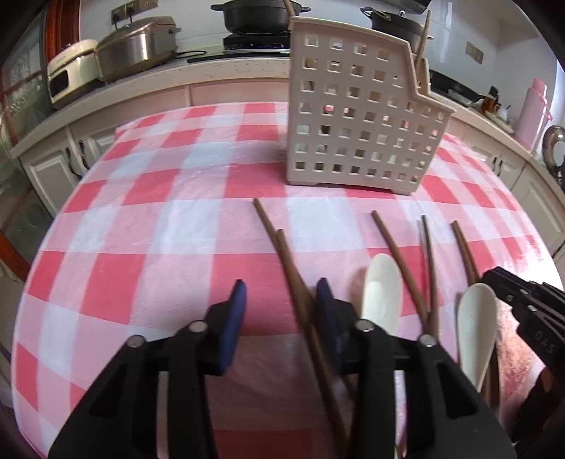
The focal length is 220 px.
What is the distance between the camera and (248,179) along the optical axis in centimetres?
20.6

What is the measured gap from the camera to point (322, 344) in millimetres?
111

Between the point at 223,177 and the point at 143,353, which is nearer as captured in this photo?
the point at 143,353

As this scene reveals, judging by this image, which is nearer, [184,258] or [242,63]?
[184,258]

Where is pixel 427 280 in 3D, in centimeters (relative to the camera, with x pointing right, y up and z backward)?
(11.4, -3.7, -14.0)

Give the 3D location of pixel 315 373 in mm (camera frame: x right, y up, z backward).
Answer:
(18, -77, -101)

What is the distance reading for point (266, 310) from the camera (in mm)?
125

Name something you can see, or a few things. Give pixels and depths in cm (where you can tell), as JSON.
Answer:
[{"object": "red-and-white checked tablecloth", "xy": [148, 225], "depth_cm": 16.3}, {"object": "rice cooker", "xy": [137, 46]}, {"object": "basket", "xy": [360, 116], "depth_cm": 14.5}]

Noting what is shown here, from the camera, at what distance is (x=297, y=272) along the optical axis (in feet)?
0.469

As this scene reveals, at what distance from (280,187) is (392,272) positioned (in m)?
0.123

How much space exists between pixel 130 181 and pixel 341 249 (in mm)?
238

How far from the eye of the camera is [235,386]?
94mm

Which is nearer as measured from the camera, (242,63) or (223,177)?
(223,177)

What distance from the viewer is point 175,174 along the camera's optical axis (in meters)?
0.211

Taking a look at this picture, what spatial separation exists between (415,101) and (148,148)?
32.8 cm

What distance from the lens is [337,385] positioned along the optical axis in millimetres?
94

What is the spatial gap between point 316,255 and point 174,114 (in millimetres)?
398

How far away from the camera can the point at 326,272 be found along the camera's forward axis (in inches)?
5.66
